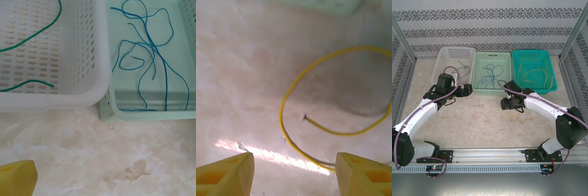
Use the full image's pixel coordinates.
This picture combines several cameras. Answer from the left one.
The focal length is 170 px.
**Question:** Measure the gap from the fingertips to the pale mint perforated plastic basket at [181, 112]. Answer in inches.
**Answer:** It's 6.5 in.

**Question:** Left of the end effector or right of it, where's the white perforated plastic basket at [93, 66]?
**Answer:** From what I can see, left.

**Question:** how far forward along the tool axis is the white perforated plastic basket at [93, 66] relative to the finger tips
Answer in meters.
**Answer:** Looks like 0.125 m.

